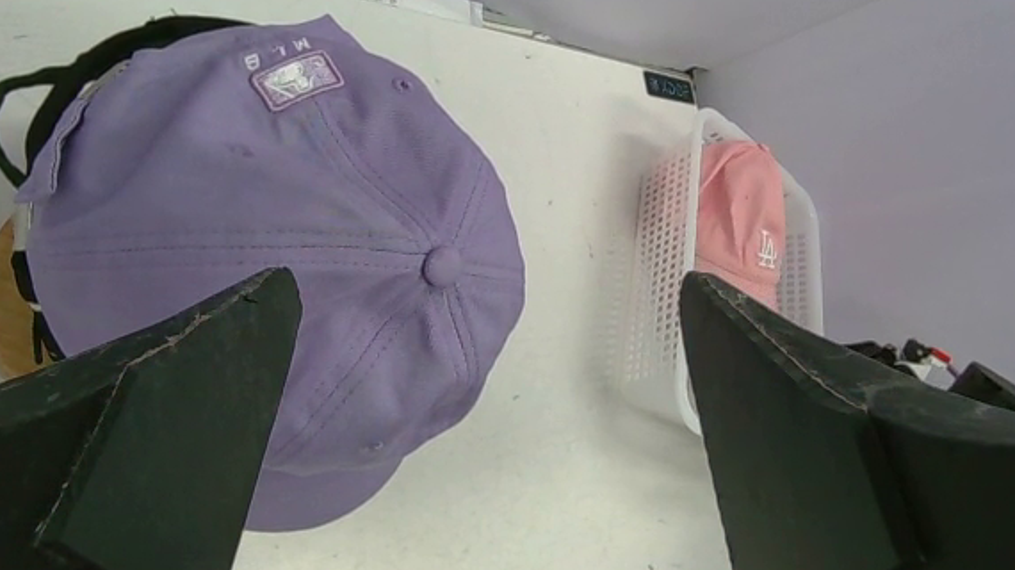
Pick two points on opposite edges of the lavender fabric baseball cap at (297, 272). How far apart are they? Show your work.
Physical size ~ 17.7 cm
Edges: (104, 79), (451, 425)
Size in the image = sqrt((451 - 104)**2 + (425 - 79)**2) = 490 px
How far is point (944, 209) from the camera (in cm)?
78.8
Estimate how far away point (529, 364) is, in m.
0.64
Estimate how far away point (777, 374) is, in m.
0.10
